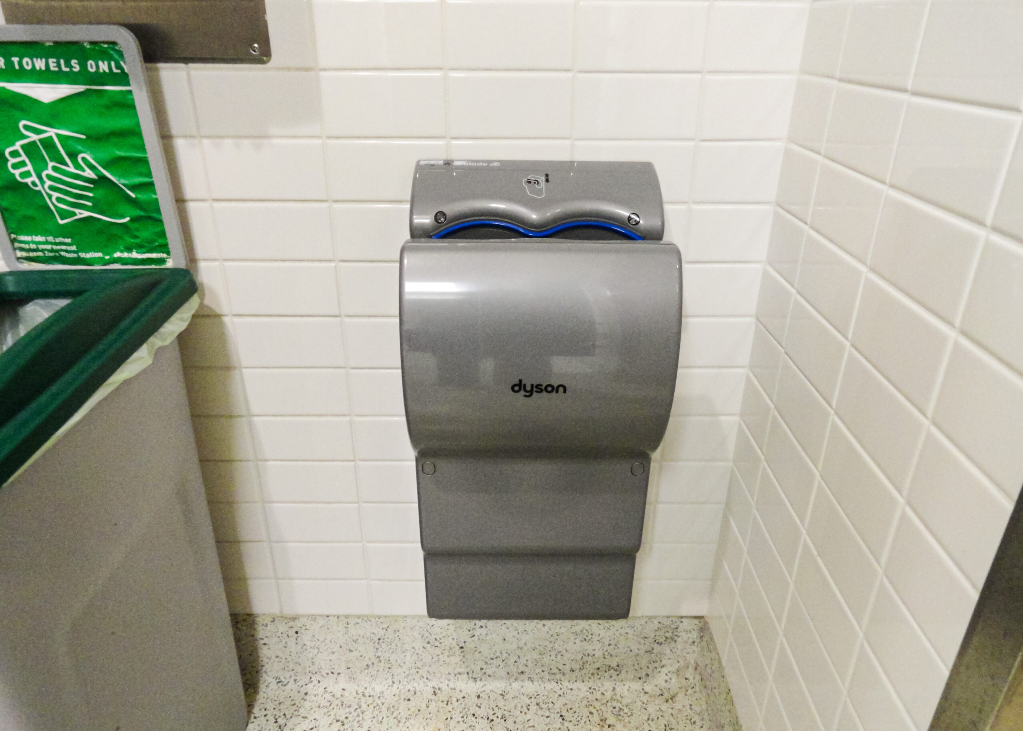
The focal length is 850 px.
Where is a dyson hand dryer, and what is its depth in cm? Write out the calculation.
Position in the image: (535, 381)
Endpoints: (529, 617), (544, 163)
Size in the image = √((544 - 529)² + (617 - 163)²) = 454 px
Actual size ≈ 57.0 cm
Distance from the camera = focal length · actual size / size in the image = 850 · 57.0 / 454 = 106.7 cm
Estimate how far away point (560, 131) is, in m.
1.244
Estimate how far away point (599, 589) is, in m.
1.262
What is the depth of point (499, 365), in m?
0.999
